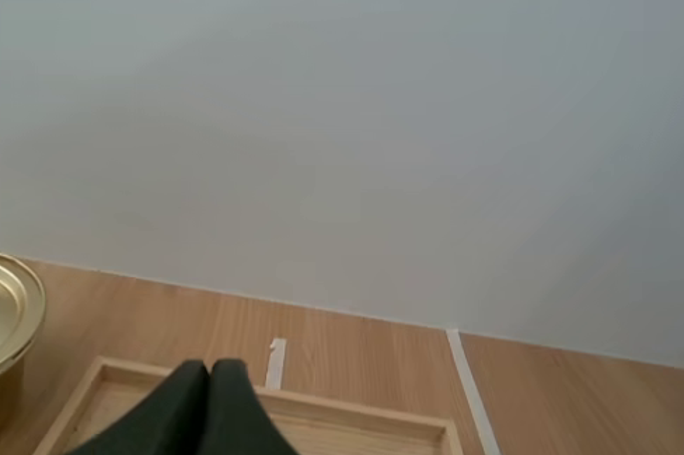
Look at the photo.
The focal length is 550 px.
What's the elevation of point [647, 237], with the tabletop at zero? It's 126 mm up.
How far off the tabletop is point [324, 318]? Its height is 0 mm.
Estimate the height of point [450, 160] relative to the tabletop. Its height is 166 mm.
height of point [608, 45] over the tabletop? It's 273 mm up.
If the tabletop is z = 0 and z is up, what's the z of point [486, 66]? Its height is 245 mm.
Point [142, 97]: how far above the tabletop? It's 179 mm up.
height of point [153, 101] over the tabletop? Its height is 177 mm.
